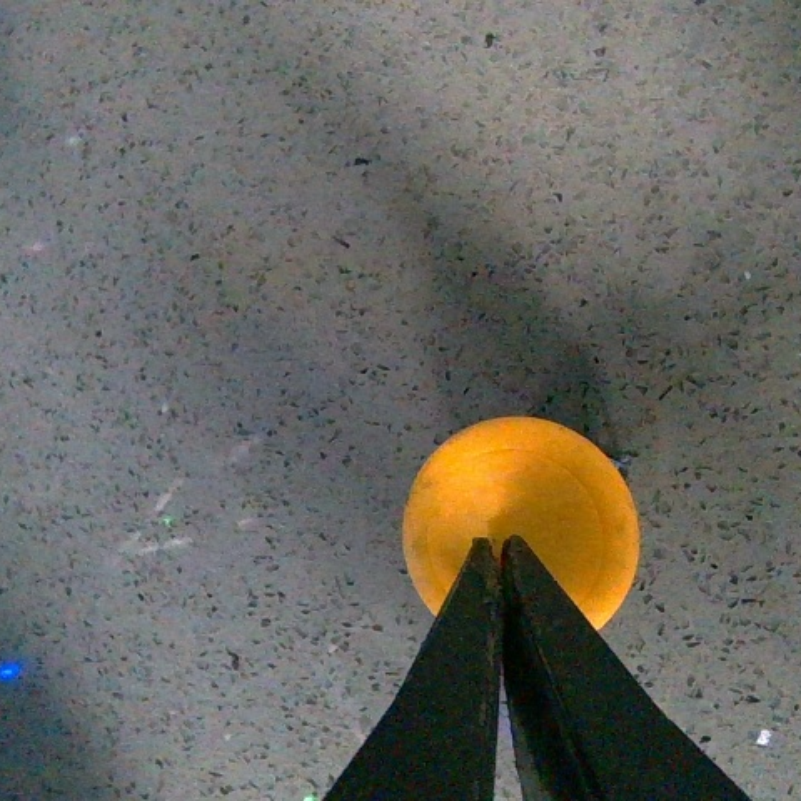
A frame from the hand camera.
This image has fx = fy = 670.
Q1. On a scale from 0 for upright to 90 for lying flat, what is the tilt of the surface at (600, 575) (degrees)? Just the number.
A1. 75

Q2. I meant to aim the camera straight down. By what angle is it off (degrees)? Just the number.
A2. 18

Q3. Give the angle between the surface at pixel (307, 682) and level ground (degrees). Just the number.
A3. 0

